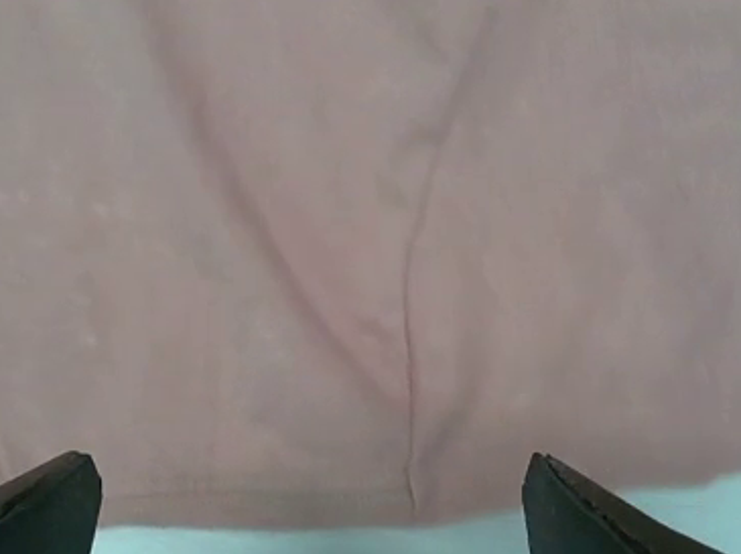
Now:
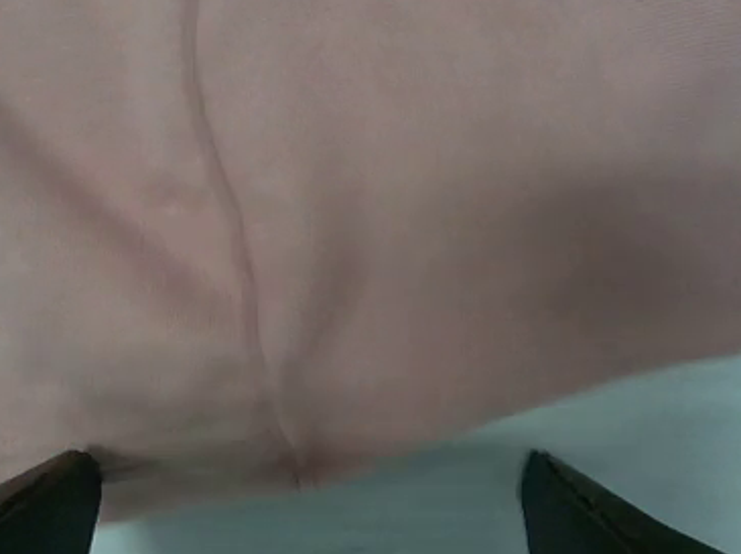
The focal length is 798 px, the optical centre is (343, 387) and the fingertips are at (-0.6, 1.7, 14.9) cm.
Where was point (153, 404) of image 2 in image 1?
[333, 458]
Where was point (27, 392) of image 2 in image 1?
[247, 435]
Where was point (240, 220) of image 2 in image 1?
[414, 357]
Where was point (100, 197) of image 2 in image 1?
[329, 324]
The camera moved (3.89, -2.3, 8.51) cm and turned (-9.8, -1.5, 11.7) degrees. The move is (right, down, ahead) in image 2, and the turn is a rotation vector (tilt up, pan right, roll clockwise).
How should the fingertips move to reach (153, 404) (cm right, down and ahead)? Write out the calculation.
In image 1: (333, 458)
Lens distortion: small
Corrected for the turn = (333, 458) rotated by (9.8, 1.5, -11.7) degrees = (354, 321)
Disparity in x = 354 - 153 = 201 px
Pixels from centre = 354 - 343 = 11 px
Depth = (focal length * move right - pixels from centre * move ahead) / disparity = (798 * 3.89 - 11 * 8.51) / 201 = (3104.22 - 93.61) / 201 = 3010.61 / 201 = 15.0 cm
Right of the camera = (x - centre x) * depth / focal length = (153 - 343) * 15.0 / 798 = -3.6 cm
Down from the camera = (y - centre y) * depth / focal length = (404 - 387) * 15.0 / 798 = 0.3 cm
From the fingertips = (right, down, depth) - fingertips = (-3.6, 0.3, 15.0) - (-0.6, 1.7, 14.9) = (-3.0, -1.4, 0.1) cm
Would the fingertips close on that exact spot? maybe
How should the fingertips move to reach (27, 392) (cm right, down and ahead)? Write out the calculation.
In image 1: (247, 435)
Lens distortion: small
Corrected for the turn = (247, 435) rotated by (9.8, 1.5, -11.7) degrees = (266, 315)
Disparity in x = 266 - 27 = 239 px
Pixels from centre = 266 - 343 = -77 px
Depth = (focal length * move right - pixels from centre * move ahead) / disparity = (798 * 3.89 - (-77) * 8.51) / 239 = (3104.22 - (-655.27)) / 239 = 3759.49 / 239 = 15.7 cm
Right of the camera = (x - centre x) * depth / focal length = (27 - 343) * 15.7 / 798 = -6.2 cm
Down from the camera = (y - centre y) * depth / focal length = (392 - 387) * 15.7 / 798 = 0.1 cm
From the fingertips = (right, down, depth) - fingertips = (-6.2, 0.1, 15.7) - (-0.6, 1.7, 14.9) = (-5.6, -1.6, 0.8) cm
Would the fingertips close on that exact spot? no
